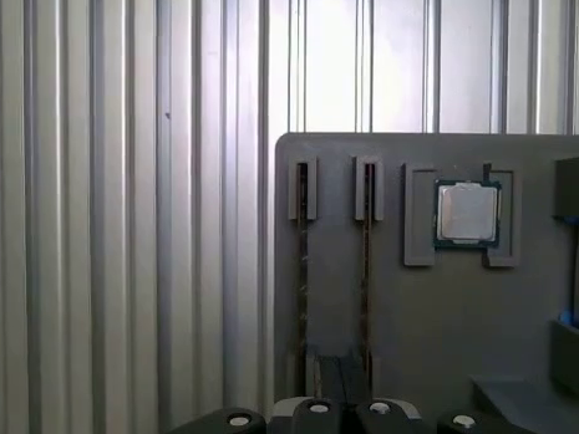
the grey holder tray seen at 402,328 depth estimate: 28.1 centimetres
the spot at pixel 79,20 range from camera: 29.1 centimetres
the spot at pixel 156,250 depth estimate: 29.2 centimetres
3D distance between the spot at pixel 118,217 and the grey holder tray seen at 402,328: 17.9 centimetres
